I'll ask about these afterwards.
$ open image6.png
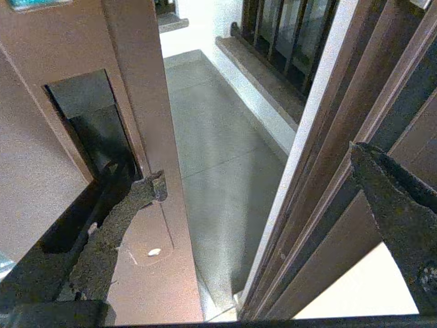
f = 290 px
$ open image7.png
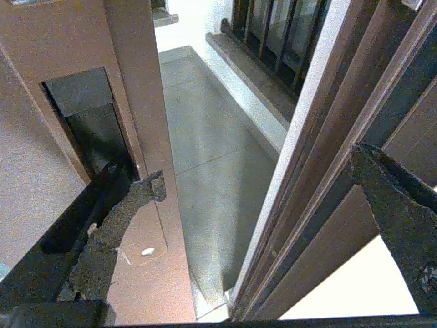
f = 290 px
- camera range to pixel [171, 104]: 59.0 in
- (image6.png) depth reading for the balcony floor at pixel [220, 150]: 54.6 in
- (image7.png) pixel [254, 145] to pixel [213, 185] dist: 11.5 in
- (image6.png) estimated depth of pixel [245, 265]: 43.9 in
